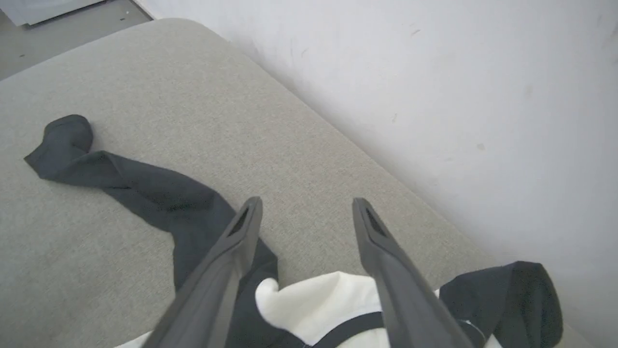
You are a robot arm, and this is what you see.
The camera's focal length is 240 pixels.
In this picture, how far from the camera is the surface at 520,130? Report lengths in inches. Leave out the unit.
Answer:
10.1
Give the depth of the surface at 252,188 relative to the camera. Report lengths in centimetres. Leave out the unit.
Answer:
28.0
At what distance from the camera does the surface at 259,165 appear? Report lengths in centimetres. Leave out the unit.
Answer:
30.1
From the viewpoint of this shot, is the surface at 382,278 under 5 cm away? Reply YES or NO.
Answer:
NO
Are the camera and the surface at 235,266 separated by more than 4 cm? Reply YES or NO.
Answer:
YES
